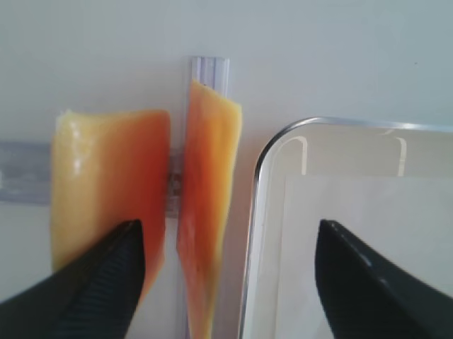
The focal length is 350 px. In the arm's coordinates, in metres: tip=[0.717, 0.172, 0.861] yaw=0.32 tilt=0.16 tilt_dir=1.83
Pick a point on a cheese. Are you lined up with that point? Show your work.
Cheese: pixel (214, 121)
Going straight down, the gripper lands at: (230, 234)
Error right in the picture ≈ -0.006 m
Error up in the picture ≈ 0.040 m
Picture right, in the arm's axes = (cos(yaw), sin(yaw)) = (cos(0.32), sin(0.32)) = (0.949, 0.315)
Picture up, in the arm's axes = (-sin(yaw), cos(yaw)) = (-0.315, 0.949)
Move = error right × picture right + error up × picture up = -0.006 × (0.949, 0.315) + 0.040 × (-0.315, 0.949) = (-0.018, 0.036) m
Goal = tip + move = (0.717, 0.172) + (-0.018, 0.036) = (0.699, 0.208) m
Distance to move = √((-0.018)² + 0.036²) = 0.040 m
Lined up (within 0.02 m)? 0.040 ≥ 0.02, so no
